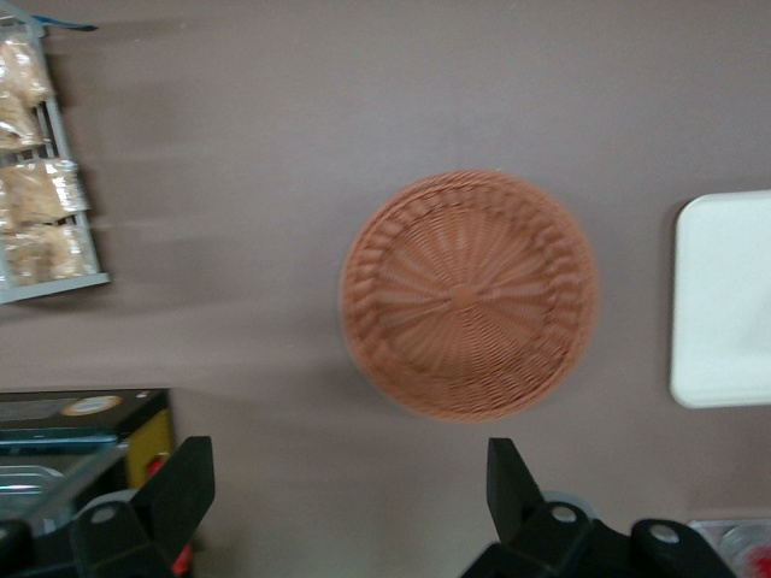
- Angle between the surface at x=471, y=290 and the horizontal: 1 degree
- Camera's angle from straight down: 9 degrees
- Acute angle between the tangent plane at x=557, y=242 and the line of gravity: 27 degrees
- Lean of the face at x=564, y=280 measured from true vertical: 31 degrees
